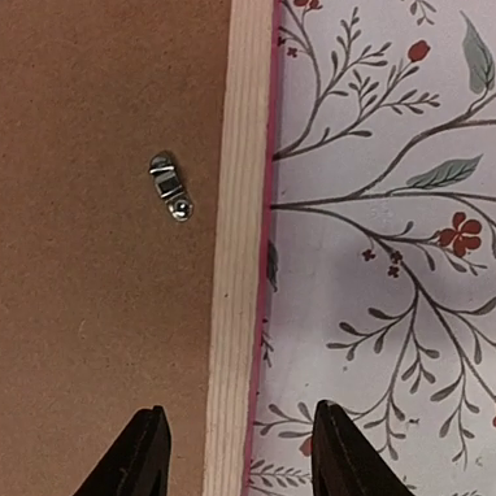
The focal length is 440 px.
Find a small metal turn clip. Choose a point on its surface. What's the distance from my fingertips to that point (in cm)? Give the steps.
Where the fingertips would meet: at (238, 427), depth ≈ 9.3 cm
Small metal turn clip: at (170, 190), depth ≈ 14.8 cm
Forward = object depth − fingertip depth = 14.8 − 9.3 = 5.5 cm
Right of the fingertips ≈ -2.2 cm
Down from the fingertips ≈ -5.6 cm
Total distance = √(forward² + right² + down²) = √(5.5² + (-2.2)² + (-5.6)²) = 8.2 cm
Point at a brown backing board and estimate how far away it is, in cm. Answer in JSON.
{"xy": [12, 300], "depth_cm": 16.0}
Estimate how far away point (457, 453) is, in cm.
13.5
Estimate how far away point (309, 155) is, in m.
0.153
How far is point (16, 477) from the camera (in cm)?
15.7
